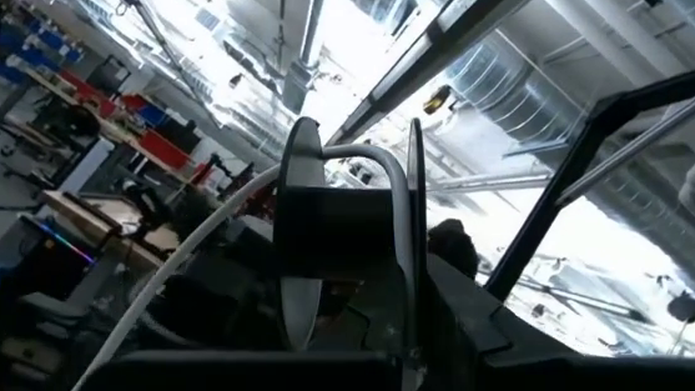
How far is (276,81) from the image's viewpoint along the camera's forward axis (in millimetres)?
5243

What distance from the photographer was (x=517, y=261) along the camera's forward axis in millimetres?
702

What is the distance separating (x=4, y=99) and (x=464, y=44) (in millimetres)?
5197

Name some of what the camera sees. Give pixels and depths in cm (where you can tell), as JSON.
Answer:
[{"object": "disc", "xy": [298, 310], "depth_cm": 12.5}, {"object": "thin white cable", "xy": [155, 285]}]

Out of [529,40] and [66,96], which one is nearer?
[529,40]

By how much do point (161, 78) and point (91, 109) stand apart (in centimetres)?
93.6

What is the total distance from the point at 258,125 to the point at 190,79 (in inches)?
40.72

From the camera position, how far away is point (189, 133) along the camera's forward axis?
5.068 meters

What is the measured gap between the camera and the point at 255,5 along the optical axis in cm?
458.0

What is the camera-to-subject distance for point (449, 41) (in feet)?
6.126

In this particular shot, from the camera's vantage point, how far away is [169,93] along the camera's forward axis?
527.3cm

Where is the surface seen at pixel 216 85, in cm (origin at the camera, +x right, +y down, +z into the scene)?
(-167.5, -140.7, 528.7)

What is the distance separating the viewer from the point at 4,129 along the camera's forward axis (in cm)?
457.2

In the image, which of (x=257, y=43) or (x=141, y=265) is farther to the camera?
(x=257, y=43)

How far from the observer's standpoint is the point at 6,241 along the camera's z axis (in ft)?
7.428

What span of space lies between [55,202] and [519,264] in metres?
2.142

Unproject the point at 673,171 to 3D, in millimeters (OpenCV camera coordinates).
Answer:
(2186, -160, 2576)

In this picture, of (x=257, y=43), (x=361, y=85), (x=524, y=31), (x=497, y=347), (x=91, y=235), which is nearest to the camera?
(x=497, y=347)
